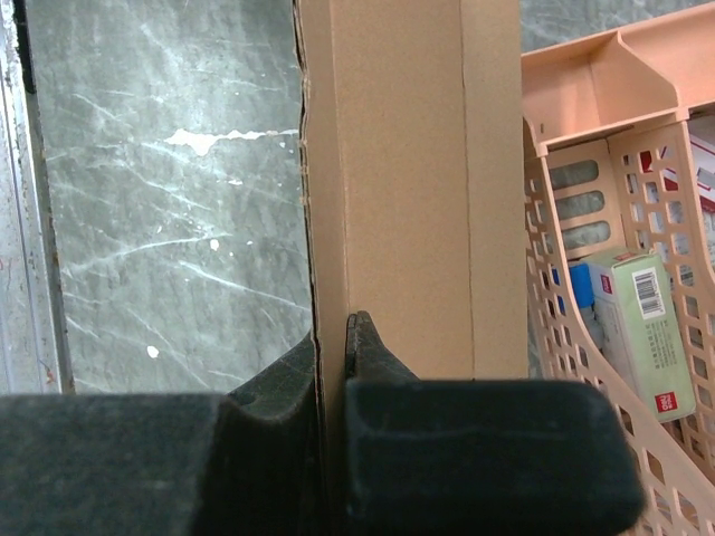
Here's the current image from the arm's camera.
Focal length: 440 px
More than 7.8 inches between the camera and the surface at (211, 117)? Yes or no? Yes.
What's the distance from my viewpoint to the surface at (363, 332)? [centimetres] Approximately 12.4 centimetres.
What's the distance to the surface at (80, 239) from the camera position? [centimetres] Its depth is about 35.8 centimetres.
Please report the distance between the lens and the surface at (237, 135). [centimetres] Roughly 34.2 centimetres.
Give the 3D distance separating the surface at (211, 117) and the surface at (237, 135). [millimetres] They're about 24 millimetres apart.
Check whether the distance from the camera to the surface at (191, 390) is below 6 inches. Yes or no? No.
